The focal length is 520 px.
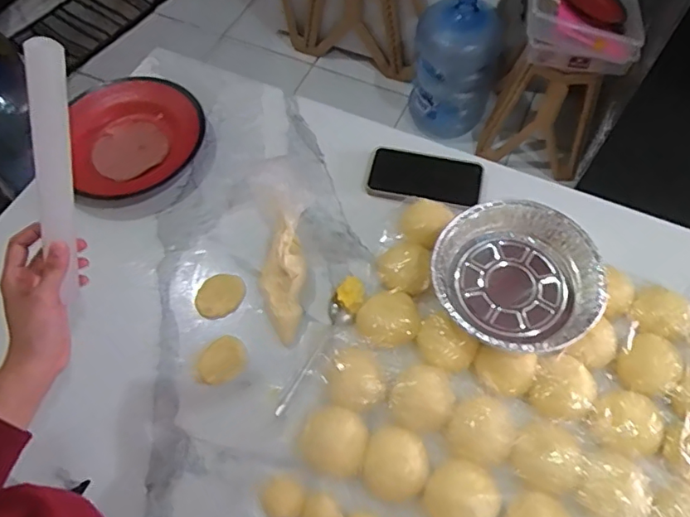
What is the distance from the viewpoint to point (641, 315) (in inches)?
22.80

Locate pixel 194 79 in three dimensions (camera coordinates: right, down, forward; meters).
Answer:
(-0.233, -0.277, 0.809)

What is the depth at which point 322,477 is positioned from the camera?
1.692 ft

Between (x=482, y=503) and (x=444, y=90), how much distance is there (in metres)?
1.436

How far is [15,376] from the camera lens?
0.417 meters

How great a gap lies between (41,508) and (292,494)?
0.265 meters

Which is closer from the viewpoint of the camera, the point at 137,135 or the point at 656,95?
the point at 137,135

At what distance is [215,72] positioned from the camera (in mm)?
825

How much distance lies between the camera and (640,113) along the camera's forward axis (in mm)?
1368

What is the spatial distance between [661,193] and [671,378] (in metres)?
1.179

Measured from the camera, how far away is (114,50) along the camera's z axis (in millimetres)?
2028

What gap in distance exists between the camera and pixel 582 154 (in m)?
1.623

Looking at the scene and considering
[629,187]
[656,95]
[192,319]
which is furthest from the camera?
[629,187]

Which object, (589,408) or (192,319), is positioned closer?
(589,408)

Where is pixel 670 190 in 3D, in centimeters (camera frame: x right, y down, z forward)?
(93.7, -19.7, 150.4)

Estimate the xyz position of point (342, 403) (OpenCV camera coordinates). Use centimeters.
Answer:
(-0.2, 14.9, 53.3)

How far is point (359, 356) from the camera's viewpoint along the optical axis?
56.3 cm

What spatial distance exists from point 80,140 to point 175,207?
0.181m

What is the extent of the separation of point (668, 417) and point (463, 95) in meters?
1.354

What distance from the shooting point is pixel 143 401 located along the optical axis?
1.870 feet

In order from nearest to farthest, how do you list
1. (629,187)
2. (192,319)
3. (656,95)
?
(192,319) → (656,95) → (629,187)

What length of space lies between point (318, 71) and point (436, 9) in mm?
547

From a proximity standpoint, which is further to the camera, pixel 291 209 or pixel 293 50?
pixel 293 50
